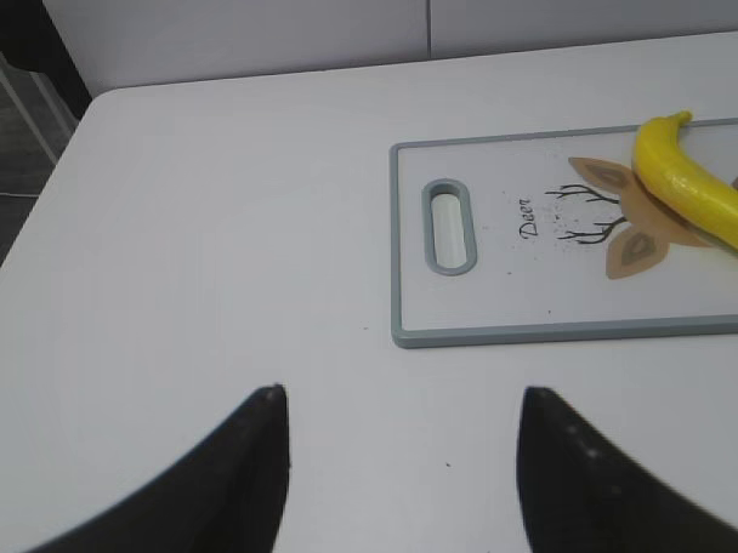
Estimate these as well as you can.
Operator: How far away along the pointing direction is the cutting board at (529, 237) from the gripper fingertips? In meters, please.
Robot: Roughly 0.350 m
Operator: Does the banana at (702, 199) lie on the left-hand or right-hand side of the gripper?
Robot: Right
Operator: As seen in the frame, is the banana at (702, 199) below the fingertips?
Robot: No
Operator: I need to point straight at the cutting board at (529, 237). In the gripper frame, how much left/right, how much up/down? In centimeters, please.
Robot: 10.4 cm to the right / 6.5 cm down
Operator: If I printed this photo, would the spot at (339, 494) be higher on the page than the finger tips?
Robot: No
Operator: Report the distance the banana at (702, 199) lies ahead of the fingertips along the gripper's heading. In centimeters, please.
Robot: Roughly 33.0 cm
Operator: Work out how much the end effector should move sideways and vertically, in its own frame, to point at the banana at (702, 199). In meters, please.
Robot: 0.222 m to the right / 0.031 m down
